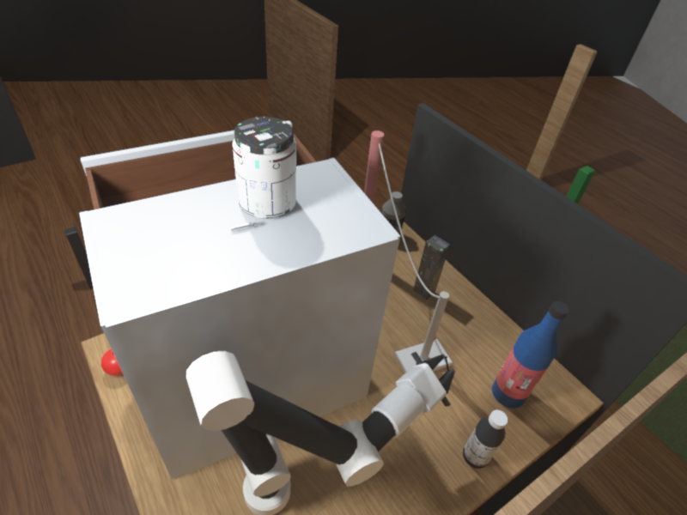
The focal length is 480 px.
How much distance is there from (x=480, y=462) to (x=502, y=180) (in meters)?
0.609

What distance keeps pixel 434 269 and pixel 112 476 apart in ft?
4.554

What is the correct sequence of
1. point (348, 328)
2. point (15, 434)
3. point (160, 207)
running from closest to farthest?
point (160, 207) → point (348, 328) → point (15, 434)

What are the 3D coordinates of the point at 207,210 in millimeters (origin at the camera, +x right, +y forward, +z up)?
(-209, 733, 72)

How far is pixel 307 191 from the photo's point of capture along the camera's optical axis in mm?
785

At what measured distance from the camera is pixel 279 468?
77.8cm

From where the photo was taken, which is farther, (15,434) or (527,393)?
(15,434)

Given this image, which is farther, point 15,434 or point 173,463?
point 15,434

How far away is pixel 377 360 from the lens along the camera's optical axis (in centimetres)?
111.2

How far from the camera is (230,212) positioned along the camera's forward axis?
0.734 m

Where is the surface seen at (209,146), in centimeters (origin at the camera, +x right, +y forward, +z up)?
(-25.4, 90.9, 21.2)

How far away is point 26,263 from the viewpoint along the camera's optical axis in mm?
2392

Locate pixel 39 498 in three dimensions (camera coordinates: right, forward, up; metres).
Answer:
(-1.041, 1.634, -0.824)

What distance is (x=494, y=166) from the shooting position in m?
1.107

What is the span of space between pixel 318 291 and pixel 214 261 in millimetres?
157

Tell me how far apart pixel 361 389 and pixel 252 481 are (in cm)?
31.0

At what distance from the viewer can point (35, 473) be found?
1690 mm

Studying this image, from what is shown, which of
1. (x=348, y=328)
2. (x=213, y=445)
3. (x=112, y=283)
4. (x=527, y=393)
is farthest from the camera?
(x=527, y=393)

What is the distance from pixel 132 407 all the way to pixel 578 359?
3.233 feet

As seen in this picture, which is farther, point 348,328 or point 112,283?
point 348,328

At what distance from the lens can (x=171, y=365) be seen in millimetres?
669

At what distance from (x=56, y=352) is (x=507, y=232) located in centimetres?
191.2

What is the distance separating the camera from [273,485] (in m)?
0.787
